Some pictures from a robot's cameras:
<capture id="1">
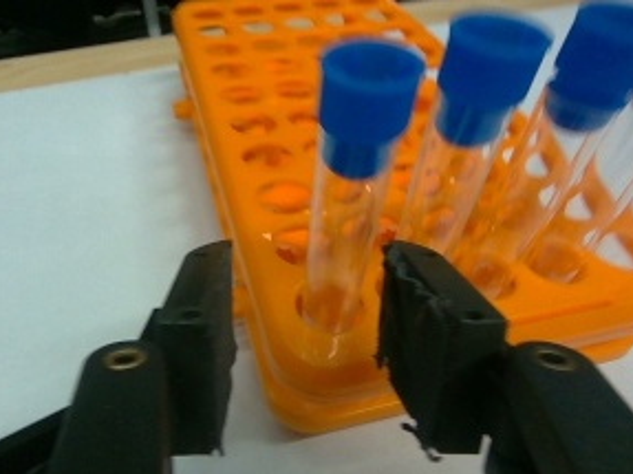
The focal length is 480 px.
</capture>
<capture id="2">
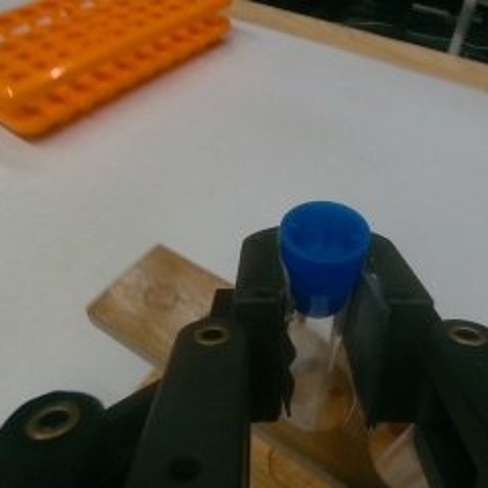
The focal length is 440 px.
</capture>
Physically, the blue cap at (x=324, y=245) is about 2.3 cm in length.
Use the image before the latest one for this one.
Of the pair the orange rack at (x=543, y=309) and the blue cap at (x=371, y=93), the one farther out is the orange rack.
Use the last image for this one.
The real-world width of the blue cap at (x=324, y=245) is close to 1.6 cm.
